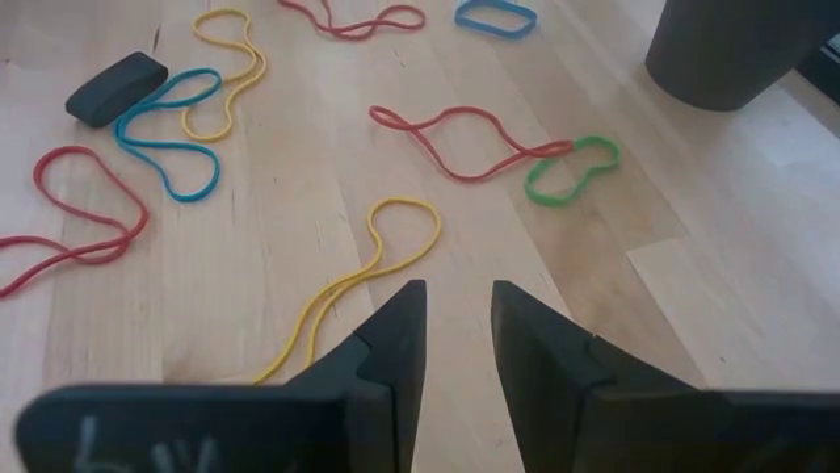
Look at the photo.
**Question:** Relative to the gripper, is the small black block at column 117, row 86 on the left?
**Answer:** Yes.

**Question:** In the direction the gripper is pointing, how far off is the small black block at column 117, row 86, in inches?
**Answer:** Roughly 6.7 inches.

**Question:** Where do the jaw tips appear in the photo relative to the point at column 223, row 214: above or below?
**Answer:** Below.

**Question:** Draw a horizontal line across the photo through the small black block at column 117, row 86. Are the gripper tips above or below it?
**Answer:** Below.

